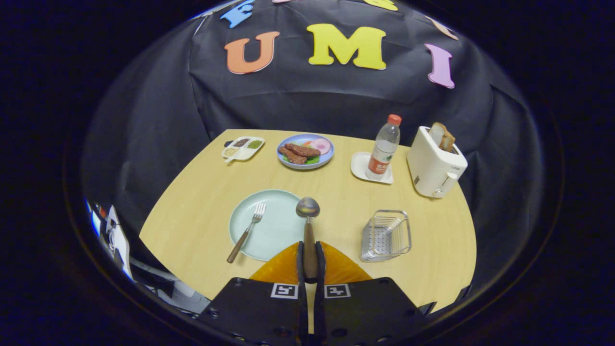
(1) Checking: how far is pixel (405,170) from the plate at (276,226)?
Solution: About 465 millimetres
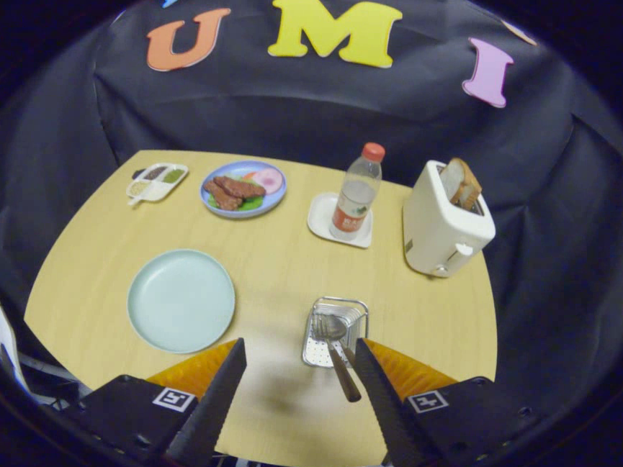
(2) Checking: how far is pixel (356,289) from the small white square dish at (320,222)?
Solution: About 178 millimetres
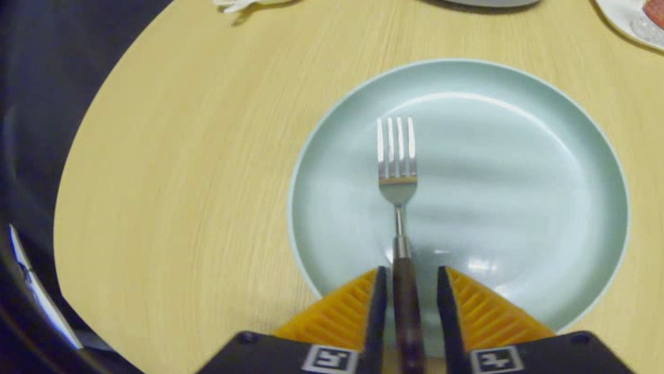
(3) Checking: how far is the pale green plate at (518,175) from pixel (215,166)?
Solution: About 226 millimetres
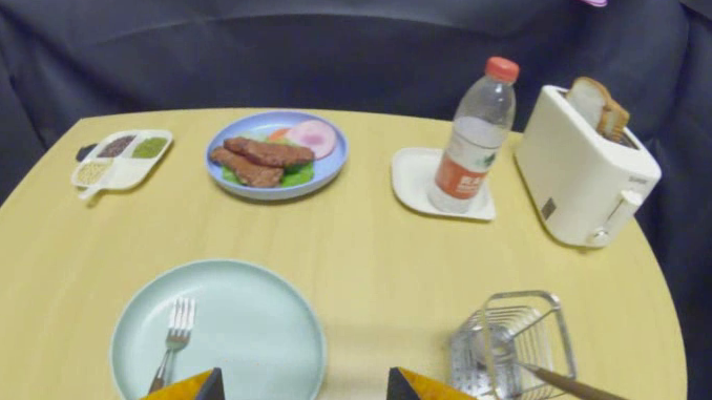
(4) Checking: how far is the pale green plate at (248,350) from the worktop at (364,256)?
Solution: About 171 millimetres
